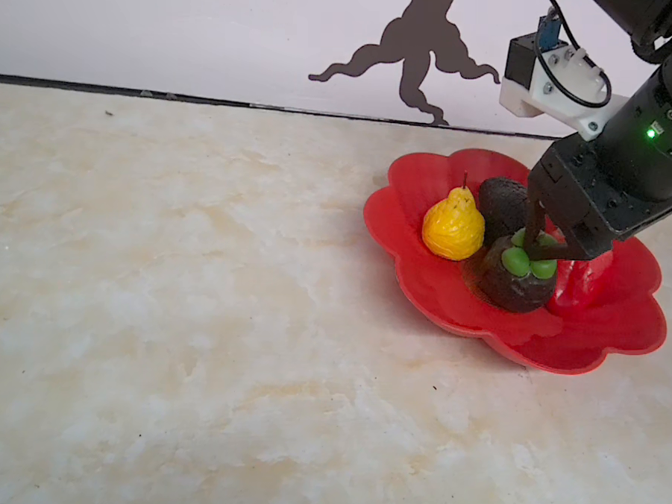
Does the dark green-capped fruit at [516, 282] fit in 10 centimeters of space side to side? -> yep
